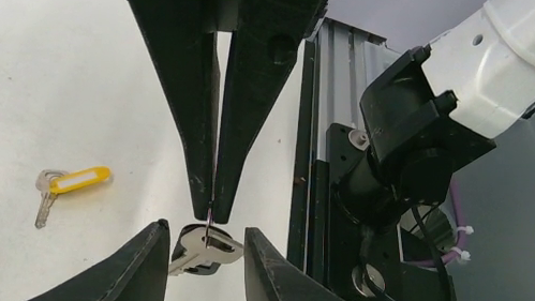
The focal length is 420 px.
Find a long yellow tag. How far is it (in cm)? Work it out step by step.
Pixel: (90, 176)
Edge pixels: (50, 188), (109, 171)
Apparent size = sqrt((109 - 50)^2 + (188 - 171)^2) = 61 px
Physical size ≈ 4.7 cm
Depth = focal length * physical size / apparent size = 420 * 4.7 / 61 = 32.4 cm
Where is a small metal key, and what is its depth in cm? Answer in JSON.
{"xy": [222, 250], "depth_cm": 17.1}
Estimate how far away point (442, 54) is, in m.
0.276
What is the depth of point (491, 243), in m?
0.429
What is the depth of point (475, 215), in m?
0.445
